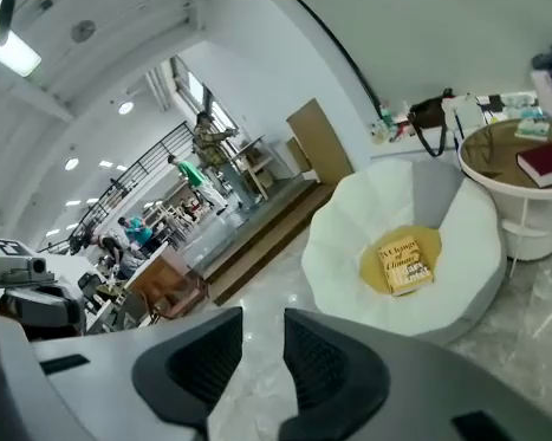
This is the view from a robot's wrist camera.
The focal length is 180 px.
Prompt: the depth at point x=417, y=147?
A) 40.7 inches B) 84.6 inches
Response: A

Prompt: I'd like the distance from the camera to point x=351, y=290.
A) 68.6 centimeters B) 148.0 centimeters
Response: A

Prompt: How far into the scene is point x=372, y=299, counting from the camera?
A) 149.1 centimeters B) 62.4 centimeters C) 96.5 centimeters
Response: B

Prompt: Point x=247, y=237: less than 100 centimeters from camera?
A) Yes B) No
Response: B

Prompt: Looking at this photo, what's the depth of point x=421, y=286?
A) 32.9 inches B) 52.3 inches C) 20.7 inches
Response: C

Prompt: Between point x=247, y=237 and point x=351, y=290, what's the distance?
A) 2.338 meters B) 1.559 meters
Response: B

